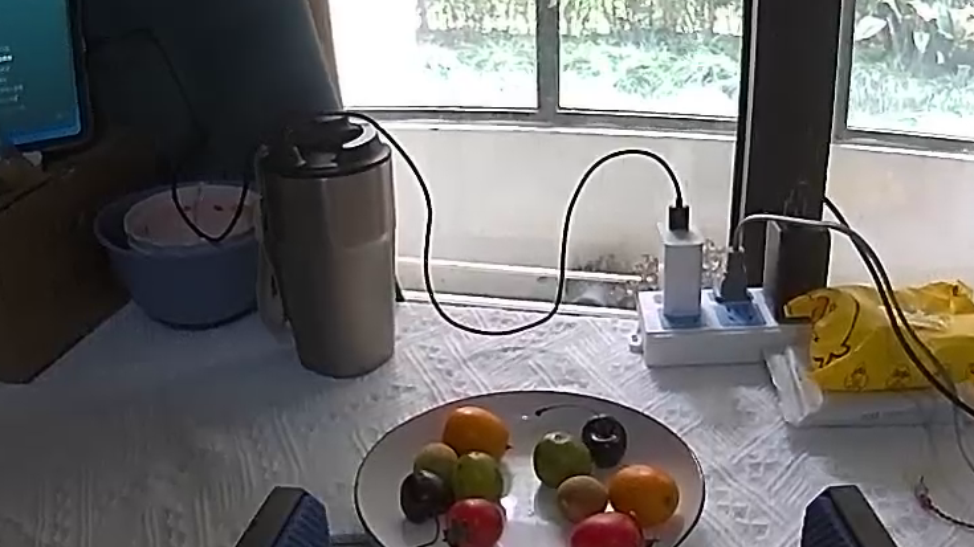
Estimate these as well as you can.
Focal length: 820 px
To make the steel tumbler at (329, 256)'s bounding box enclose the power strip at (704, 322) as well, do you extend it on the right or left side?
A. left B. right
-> B
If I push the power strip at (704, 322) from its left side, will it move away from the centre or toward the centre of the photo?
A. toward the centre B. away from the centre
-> B
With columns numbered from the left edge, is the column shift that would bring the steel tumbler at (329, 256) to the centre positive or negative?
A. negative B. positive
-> B
